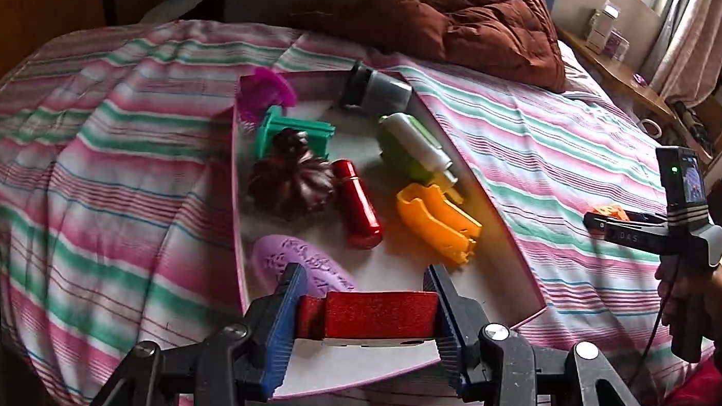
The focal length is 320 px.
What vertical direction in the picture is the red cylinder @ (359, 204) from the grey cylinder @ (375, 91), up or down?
down

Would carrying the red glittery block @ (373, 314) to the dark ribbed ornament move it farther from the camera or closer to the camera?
farther

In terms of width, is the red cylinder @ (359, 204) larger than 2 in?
no

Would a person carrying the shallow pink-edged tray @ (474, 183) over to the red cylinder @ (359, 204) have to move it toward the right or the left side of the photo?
left

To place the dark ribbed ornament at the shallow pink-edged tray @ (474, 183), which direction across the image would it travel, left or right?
right

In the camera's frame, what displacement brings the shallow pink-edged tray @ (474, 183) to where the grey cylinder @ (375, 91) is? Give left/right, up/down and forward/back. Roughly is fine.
left 3 in, up 4 in, forward 2 in

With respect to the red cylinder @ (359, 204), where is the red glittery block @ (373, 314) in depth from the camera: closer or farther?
closer

